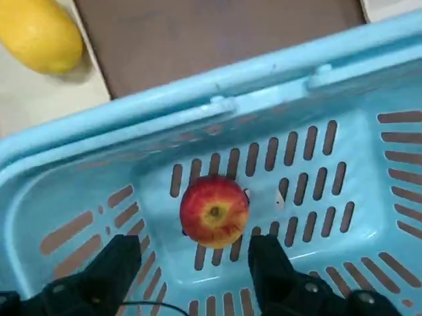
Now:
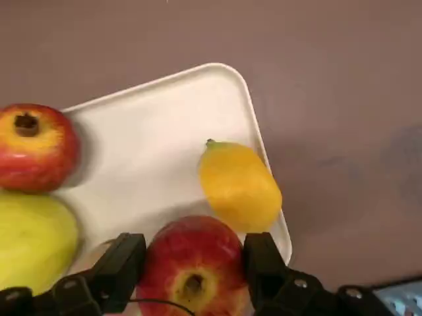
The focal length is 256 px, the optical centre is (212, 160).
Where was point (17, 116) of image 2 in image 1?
out of view
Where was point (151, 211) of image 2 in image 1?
out of view
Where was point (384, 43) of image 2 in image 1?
out of view
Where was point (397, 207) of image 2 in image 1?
[216, 59]
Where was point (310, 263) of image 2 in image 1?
hidden
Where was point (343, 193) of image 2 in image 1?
[163, 47]
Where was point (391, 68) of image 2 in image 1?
out of view
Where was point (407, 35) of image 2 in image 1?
out of view
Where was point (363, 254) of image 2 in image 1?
hidden
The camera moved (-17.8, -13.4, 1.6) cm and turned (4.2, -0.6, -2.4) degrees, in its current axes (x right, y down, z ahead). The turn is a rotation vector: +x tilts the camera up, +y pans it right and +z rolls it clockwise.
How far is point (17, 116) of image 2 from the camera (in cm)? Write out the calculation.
Same point in image 1: out of view, so can't triangulate
Depth by eye ≈ 19.3 cm
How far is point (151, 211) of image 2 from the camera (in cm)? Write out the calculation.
Same point in image 1: out of view, so can't triangulate
Depth by eye ≈ 26.5 cm
